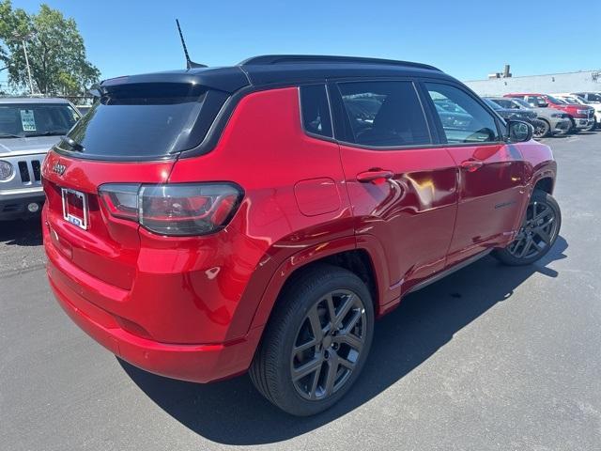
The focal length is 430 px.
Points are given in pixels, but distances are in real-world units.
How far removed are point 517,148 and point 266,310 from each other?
2918 mm

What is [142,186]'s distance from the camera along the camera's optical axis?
1.81 meters

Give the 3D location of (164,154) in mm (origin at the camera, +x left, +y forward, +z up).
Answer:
(587, 1858, 307)

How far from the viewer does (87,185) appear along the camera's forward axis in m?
2.03

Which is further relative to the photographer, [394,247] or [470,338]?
[470,338]

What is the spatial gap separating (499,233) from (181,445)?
298 cm

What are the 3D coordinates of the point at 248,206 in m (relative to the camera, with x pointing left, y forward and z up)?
(0.23, 1.87, 0.08)

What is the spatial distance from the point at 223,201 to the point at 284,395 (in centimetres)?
108

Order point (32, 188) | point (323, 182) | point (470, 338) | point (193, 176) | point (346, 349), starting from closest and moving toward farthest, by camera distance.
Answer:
point (193, 176) < point (323, 182) < point (346, 349) < point (470, 338) < point (32, 188)

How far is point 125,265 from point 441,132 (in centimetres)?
229

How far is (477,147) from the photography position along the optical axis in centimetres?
331

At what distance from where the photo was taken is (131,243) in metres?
1.88

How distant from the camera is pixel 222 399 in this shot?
258cm

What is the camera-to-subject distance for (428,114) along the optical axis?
3045mm

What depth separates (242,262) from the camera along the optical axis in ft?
6.13

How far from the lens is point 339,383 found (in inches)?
99.0

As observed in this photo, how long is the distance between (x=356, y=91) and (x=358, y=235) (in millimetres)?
922

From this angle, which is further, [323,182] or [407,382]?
[407,382]

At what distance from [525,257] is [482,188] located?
1628 mm

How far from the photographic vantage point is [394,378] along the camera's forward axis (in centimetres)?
274

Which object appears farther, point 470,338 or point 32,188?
point 32,188

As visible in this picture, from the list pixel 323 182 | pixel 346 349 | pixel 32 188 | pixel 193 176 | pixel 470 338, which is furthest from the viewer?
pixel 32 188

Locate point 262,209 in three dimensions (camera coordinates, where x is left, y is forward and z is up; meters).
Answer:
(0.17, 1.90, 0.07)
